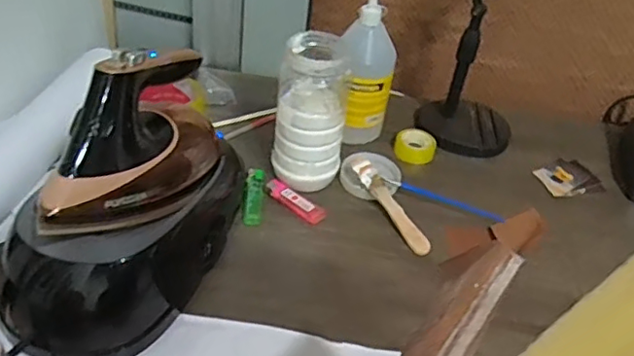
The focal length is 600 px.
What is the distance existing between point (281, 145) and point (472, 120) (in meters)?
0.287

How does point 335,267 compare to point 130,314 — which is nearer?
point 130,314

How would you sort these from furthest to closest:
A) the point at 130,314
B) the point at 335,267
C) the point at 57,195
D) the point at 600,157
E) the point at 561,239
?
the point at 600,157 > the point at 561,239 > the point at 335,267 > the point at 130,314 > the point at 57,195

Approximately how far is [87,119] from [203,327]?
203 mm

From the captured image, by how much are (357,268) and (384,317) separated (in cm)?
6.3

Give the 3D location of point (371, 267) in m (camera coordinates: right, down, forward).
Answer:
(0.056, 0.091, 0.616)

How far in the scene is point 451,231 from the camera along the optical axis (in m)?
0.652

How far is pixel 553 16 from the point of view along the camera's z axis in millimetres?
823

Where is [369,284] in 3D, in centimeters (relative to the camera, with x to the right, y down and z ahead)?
(5.3, 10.6, 60.1)

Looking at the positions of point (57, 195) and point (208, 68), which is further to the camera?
point (208, 68)

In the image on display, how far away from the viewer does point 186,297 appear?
0.552 m

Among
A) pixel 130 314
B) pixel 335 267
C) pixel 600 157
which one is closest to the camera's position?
pixel 130 314

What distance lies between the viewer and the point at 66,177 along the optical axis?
18.10 inches

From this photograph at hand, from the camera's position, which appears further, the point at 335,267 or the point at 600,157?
the point at 600,157

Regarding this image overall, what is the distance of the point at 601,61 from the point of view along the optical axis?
0.844m

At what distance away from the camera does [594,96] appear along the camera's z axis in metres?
0.879

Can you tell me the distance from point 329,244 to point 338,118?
0.134 meters

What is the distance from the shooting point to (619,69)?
0.844 metres

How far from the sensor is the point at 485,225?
0.669 metres

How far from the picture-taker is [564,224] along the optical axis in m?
0.700

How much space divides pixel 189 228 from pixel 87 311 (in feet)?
0.383

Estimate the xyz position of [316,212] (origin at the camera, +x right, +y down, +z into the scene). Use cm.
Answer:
(-0.1, 3.8, 65.8)

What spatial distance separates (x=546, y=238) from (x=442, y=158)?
16.7 cm
